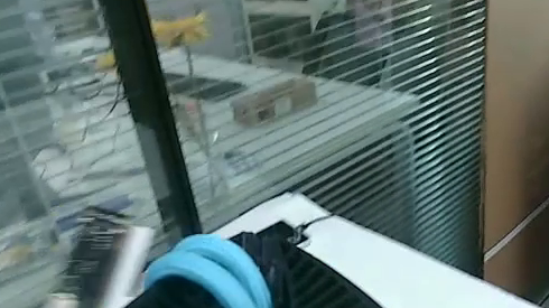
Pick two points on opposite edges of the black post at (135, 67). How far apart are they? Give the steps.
True span ~ 5.6 cm
Edge pixels: (119, 72), (159, 61)
Span in pixels = sqrt((159 - 119)**2 + (72 - 61)**2) = 41 px
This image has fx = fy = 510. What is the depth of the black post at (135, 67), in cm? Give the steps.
Depth = focal length * true span / span in pixels = 510 * 5.6 / 41 = 69.7 cm
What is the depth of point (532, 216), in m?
1.356
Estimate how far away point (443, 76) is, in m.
1.049
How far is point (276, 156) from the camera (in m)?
0.871
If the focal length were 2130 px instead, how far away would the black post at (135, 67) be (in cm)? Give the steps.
Depth = focal length * true span / span in pixels = 2130 * 5.6 / 41 = 290.9 cm
